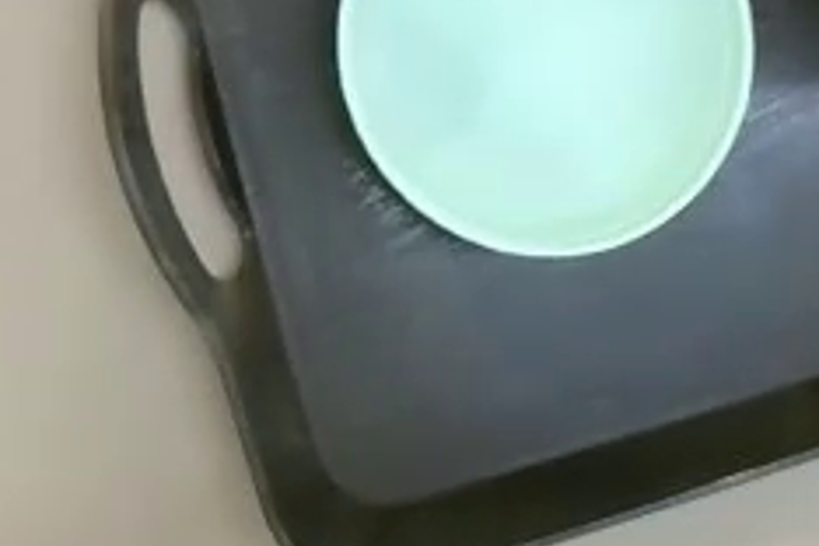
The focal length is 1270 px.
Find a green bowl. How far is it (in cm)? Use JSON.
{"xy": [540, 29], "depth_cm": 37.0}
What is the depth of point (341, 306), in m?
0.382
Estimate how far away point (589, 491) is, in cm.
39.2
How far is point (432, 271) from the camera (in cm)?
38.6
